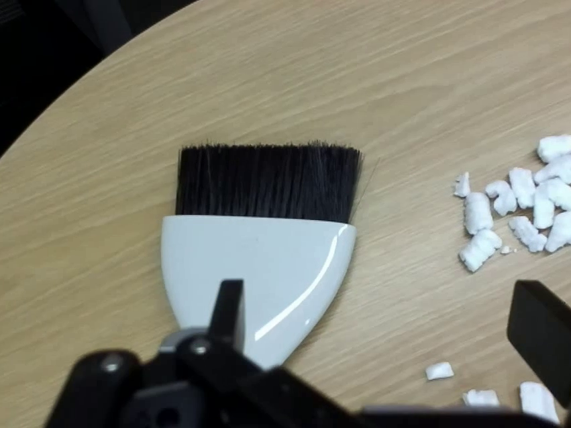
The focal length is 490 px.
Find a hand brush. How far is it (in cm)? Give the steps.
Location: (260, 230)
Edges: (161, 245), (349, 260)
Span in the image = sqrt((349 - 161)**2 + (260 - 245)**2) = 189 px
Real span ~ 13.8 cm
Distance from the camera = focal length * real span / span in the image = 490 * 13.8 / 189 = 35.8 cm
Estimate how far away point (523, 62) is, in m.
0.372
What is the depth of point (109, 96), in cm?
44.3
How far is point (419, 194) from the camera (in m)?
0.365
